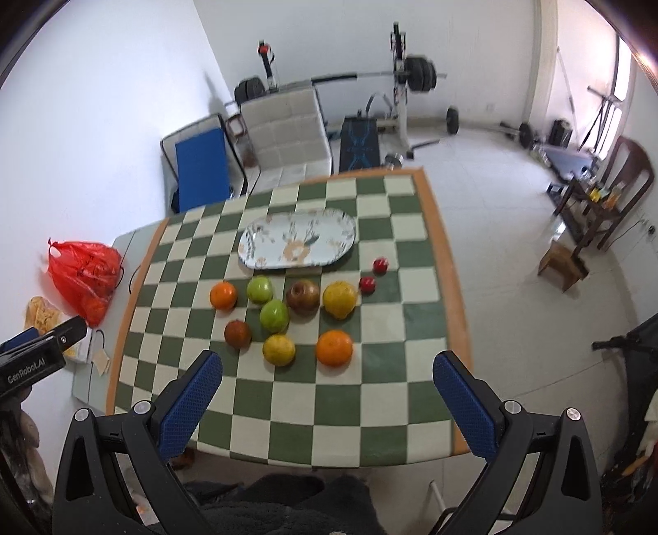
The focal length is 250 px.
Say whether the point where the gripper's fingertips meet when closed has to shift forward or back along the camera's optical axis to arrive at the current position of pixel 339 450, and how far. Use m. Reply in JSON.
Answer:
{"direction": "forward", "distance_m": 0.229}

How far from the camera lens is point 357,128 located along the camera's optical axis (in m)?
1.780

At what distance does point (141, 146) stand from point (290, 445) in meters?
1.442

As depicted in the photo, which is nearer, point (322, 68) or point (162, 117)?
point (162, 117)

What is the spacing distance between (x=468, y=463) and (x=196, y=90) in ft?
9.109

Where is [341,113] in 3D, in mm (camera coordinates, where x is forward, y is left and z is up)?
(1992, -139, 1536)

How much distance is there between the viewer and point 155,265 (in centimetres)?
66.1

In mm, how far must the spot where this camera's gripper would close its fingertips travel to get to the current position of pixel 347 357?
297

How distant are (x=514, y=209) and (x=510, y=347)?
3.369ft

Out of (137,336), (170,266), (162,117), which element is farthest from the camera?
(162,117)

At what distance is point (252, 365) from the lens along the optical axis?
18.15 inches

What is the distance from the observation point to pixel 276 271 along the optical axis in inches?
22.06

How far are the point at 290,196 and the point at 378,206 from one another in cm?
25.0

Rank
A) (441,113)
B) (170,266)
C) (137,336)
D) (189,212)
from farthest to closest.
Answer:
(441,113)
(189,212)
(170,266)
(137,336)

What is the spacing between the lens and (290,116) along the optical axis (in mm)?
1056

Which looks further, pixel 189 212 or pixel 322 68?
pixel 322 68

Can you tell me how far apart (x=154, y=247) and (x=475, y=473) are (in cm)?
158.6

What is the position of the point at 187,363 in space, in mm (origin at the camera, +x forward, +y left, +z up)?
(485, 312, -188)

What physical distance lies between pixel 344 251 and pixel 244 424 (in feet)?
1.322

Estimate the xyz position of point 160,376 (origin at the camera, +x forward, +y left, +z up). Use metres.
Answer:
(0.476, 0.397, -0.231)

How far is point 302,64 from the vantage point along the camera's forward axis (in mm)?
1572

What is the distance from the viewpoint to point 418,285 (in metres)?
0.484

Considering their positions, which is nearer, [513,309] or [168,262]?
[168,262]

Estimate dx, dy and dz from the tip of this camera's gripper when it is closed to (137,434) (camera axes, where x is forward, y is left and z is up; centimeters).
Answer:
(-7.8, 6.1, -1.2)

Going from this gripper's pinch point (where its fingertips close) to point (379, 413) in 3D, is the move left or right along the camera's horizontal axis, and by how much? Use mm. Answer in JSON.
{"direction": "right", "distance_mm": 87}

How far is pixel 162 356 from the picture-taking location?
502 mm

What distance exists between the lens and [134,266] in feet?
2.262
